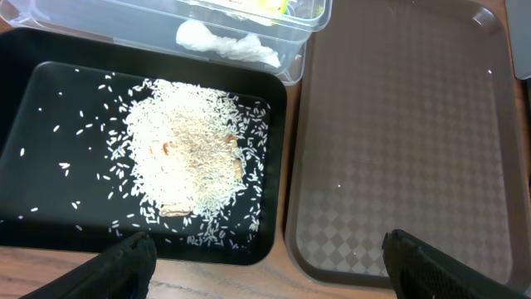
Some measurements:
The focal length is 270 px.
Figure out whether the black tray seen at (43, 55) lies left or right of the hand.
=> Left, that's it.
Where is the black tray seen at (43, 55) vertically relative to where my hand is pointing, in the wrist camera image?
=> A correction of 3.9 cm up.
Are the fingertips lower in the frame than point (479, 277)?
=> No.
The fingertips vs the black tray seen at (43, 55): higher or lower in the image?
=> The fingertips are lower in the image.
